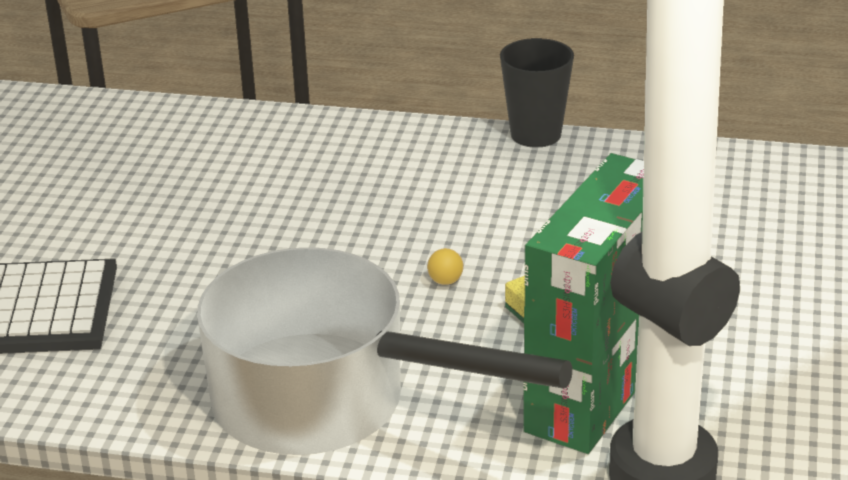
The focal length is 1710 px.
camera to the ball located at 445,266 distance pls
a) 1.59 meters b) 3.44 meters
a

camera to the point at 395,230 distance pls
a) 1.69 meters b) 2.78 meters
a

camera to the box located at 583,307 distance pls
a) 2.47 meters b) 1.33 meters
b

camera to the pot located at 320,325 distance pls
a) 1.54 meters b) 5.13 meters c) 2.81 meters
a

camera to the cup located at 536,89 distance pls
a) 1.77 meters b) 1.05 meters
a

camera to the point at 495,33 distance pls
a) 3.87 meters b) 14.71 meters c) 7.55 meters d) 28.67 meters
a

